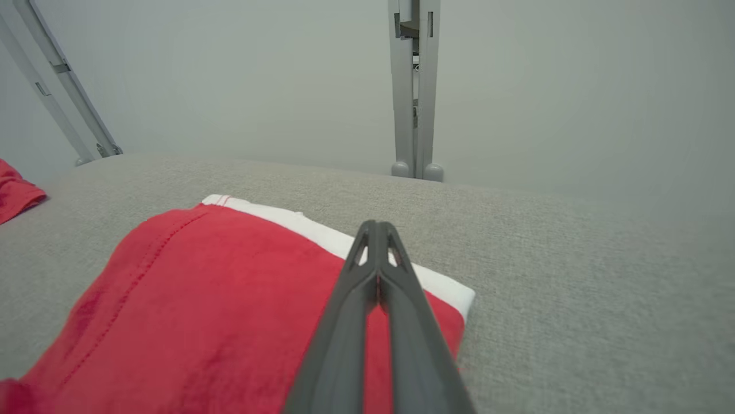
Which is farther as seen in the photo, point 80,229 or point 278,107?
point 278,107

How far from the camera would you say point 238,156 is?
756 mm

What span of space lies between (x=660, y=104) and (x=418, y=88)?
361 millimetres

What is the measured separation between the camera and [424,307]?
0.068 m

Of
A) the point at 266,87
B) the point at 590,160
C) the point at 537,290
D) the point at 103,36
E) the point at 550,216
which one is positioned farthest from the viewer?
the point at 103,36

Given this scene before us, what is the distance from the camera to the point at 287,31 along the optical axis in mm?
524

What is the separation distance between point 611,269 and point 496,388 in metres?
0.117

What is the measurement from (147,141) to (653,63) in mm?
1167

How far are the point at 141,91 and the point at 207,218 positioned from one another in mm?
848

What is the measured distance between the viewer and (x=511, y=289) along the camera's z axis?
16.7 cm

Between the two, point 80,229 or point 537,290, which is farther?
point 80,229

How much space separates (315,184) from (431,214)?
12.6 cm

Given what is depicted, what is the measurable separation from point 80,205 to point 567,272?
18.47 inches

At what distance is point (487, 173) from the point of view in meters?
0.550

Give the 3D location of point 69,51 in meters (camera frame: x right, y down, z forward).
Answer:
(-0.836, -0.434, 0.743)

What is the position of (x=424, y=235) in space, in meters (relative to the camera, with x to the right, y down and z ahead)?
(0.043, 0.022, 0.214)

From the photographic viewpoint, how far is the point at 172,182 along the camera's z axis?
1.087ft

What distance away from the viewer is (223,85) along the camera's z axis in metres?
0.641

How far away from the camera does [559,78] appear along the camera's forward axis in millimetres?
423

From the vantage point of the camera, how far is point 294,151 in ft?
2.234

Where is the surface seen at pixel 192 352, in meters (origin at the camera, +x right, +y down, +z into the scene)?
(-0.065, 0.054, 0.103)

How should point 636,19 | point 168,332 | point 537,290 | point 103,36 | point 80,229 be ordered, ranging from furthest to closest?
point 103,36, point 636,19, point 80,229, point 537,290, point 168,332

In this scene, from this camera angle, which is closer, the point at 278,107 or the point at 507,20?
the point at 507,20
